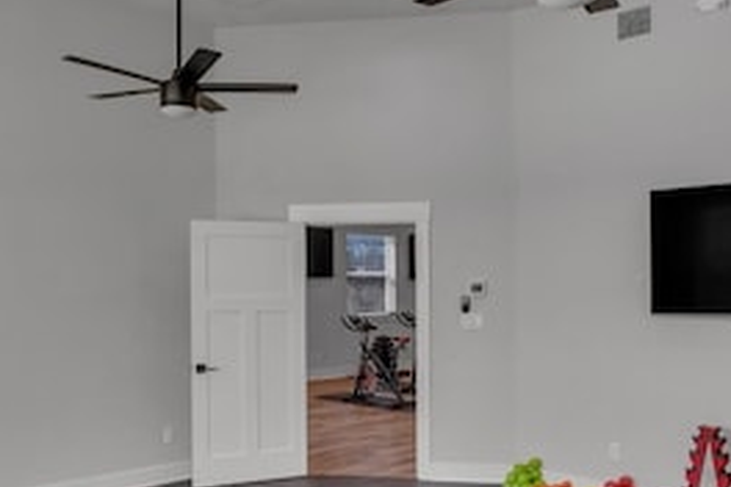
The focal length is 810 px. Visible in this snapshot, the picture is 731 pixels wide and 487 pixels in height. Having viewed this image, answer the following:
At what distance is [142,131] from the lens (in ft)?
20.8

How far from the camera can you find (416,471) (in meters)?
6.56

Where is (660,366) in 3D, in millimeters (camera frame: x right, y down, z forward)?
(2023, 862, 5574)

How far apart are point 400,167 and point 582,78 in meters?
1.53

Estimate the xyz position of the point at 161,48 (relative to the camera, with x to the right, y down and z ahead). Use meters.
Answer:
(-1.63, -1.53, 6.53)

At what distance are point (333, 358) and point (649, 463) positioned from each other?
24.8 feet

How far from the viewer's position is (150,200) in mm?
6377

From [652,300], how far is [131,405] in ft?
12.8

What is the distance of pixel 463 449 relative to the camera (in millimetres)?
6333

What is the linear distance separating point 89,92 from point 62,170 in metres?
0.64

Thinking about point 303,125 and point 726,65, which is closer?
point 726,65

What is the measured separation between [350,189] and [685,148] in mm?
2526

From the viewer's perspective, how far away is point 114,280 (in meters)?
6.12

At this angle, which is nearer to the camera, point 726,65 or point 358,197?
point 726,65

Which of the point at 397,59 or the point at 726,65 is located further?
the point at 397,59

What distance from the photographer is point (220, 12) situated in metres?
6.42

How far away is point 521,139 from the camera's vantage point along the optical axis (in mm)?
6416

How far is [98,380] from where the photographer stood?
5.96m

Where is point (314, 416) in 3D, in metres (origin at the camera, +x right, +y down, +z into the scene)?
(-0.62, 2.07, 9.45)

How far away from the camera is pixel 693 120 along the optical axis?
217 inches

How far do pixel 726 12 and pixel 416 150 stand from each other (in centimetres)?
237
